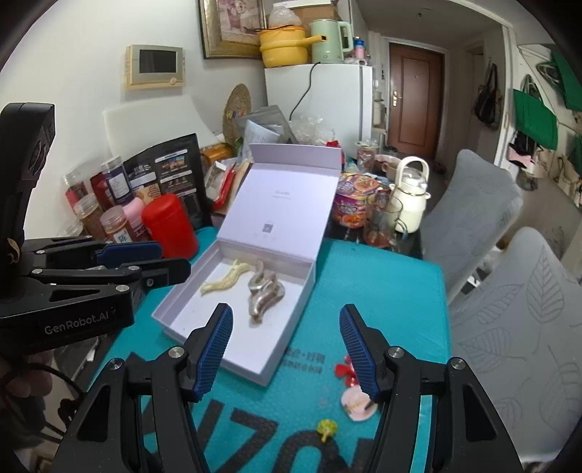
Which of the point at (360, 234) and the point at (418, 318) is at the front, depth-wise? The point at (418, 318).
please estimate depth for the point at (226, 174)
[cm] 54.6 cm.
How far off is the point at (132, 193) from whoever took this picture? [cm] 43.6 cm.
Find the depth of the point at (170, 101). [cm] 53.4 cm.
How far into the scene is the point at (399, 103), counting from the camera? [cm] 268.3 cm.
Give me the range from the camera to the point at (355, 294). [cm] 39.8 cm.
